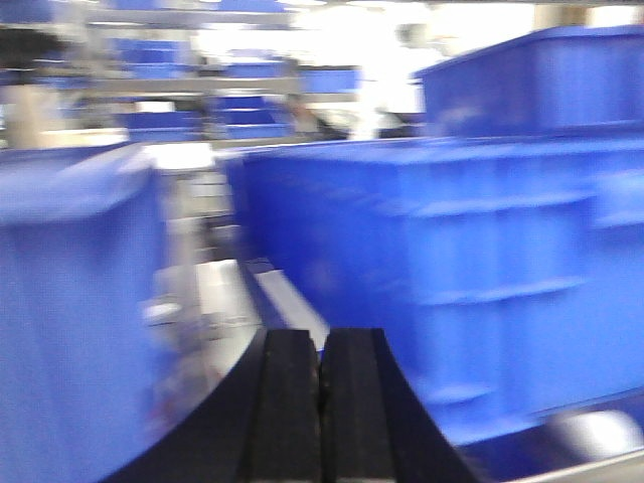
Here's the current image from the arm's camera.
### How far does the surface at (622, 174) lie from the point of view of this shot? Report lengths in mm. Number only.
276

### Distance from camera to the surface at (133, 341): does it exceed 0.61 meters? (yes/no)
No

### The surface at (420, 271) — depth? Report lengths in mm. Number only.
270

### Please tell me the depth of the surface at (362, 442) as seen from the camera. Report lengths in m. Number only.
0.075

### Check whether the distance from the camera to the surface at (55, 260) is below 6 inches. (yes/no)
No

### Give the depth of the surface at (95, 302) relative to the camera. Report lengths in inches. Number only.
8.6

